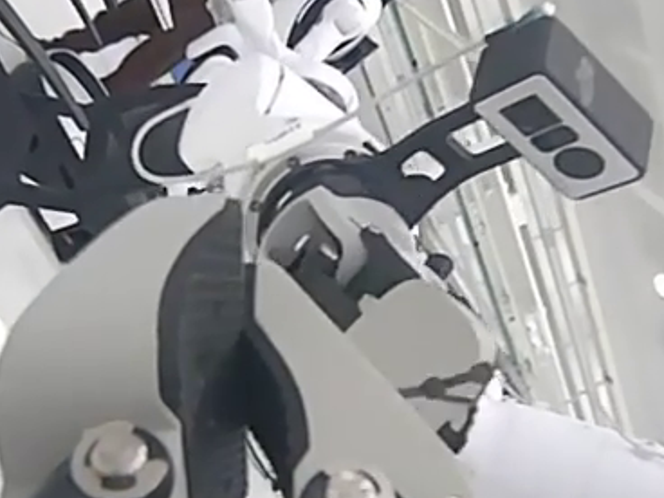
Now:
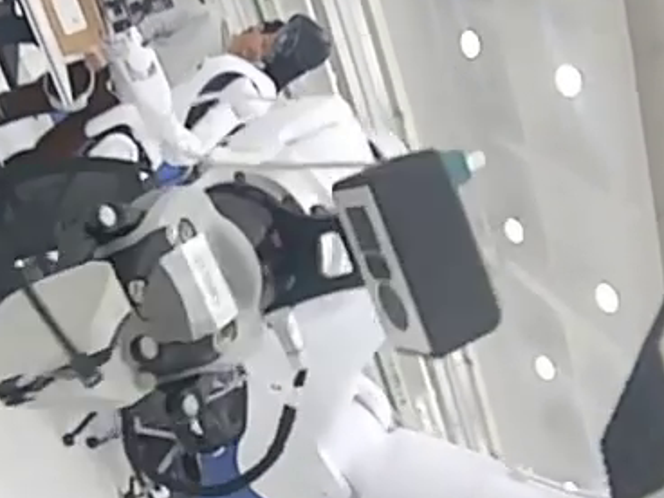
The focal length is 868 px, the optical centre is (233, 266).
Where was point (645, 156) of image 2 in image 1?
out of view
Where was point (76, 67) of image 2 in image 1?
out of view
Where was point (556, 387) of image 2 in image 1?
out of view
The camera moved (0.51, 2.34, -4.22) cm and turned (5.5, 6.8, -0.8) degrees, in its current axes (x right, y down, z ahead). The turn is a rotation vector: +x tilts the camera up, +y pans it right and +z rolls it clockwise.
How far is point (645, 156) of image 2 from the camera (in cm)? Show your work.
In image 1: out of view, so can't triangulate
Estimated depth ≈ 488.9 cm
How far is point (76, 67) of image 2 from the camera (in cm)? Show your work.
In image 1: out of view, so can't triangulate
Estimated depth ≈ 278.9 cm
